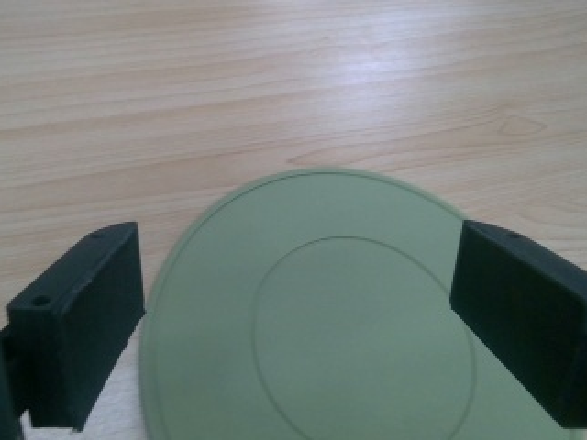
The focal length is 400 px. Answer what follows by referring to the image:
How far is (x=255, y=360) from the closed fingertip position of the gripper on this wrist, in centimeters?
5.2

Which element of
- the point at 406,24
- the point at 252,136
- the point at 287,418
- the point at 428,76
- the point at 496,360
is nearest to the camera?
the point at 287,418

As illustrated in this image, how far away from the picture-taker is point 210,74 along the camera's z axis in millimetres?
222

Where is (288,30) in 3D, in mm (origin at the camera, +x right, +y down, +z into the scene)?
(-4, -122, 255)

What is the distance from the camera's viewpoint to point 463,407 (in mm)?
144

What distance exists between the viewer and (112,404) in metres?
0.130

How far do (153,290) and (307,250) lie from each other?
6.5 centimetres

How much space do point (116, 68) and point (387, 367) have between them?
20.2cm

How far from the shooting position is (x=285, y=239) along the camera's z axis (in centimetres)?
17.1

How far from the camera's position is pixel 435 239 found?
0.592 feet

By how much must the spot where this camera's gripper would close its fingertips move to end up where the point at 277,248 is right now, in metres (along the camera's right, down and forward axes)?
(-0.005, 0.004, 0.054)

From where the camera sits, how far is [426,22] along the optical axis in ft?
0.934

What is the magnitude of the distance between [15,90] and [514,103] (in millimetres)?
282

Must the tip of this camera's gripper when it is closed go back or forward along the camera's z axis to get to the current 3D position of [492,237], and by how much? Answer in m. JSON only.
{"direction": "back", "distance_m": 0.021}

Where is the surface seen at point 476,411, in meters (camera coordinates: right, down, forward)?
(0.063, 0.066, 0.144)

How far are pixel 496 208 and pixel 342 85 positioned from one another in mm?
106

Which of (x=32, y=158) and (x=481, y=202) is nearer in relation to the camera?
(x=32, y=158)

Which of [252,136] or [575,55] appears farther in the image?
[575,55]

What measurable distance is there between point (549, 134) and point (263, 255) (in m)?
0.185

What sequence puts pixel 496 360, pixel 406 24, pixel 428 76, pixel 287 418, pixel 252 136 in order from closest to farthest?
1. pixel 287 418
2. pixel 496 360
3. pixel 252 136
4. pixel 428 76
5. pixel 406 24

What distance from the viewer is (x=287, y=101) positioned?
0.722 ft

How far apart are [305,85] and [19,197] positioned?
6.20 inches

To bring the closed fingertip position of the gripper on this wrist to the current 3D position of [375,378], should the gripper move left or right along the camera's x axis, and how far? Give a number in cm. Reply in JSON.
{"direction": "right", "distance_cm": 3.0}

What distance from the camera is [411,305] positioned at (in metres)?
0.161

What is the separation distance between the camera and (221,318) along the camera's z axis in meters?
0.149

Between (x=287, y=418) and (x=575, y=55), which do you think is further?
(x=575, y=55)

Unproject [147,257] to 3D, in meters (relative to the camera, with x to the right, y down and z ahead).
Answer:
(-0.060, 0.015, 0.159)
